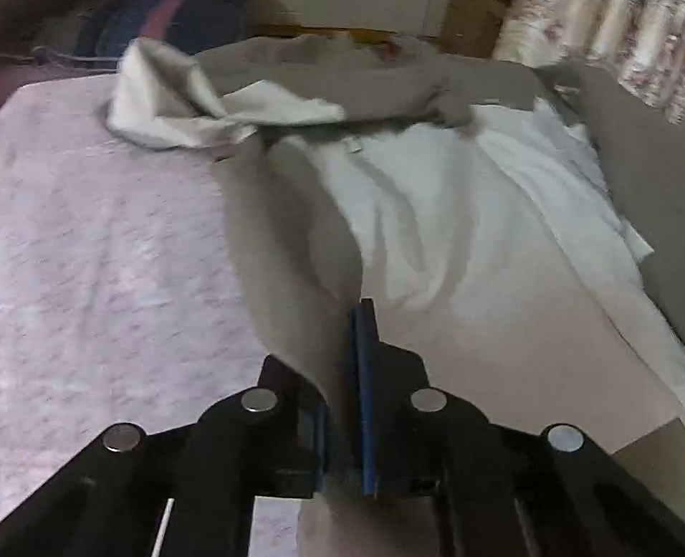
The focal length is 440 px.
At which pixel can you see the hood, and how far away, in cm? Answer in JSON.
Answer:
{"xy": [181, 98], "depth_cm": 36.2}

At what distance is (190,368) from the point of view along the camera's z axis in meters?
0.260

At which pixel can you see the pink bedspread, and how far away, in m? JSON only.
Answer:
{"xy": [66, 292], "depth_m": 0.276}

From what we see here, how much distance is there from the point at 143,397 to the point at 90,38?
1.286 meters

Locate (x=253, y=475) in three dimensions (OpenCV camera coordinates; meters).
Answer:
(-0.015, 0.035, 0.070)

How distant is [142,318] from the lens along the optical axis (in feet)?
0.904

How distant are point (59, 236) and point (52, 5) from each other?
5.204 ft

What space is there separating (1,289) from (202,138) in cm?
21.7

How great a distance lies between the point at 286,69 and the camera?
0.414m

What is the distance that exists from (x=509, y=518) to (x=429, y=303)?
0.219 metres

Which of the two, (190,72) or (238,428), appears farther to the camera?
(190,72)

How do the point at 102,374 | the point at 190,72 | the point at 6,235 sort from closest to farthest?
the point at 102,374 → the point at 6,235 → the point at 190,72

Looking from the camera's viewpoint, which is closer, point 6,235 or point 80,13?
point 6,235

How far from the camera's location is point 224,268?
0.315m

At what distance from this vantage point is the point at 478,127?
1.403ft

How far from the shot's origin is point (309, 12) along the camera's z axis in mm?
2344

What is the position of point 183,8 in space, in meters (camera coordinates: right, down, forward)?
(-0.542, -0.883, 1.209)

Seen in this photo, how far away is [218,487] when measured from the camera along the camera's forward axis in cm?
6.1

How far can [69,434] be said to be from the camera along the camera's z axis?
8.41 inches
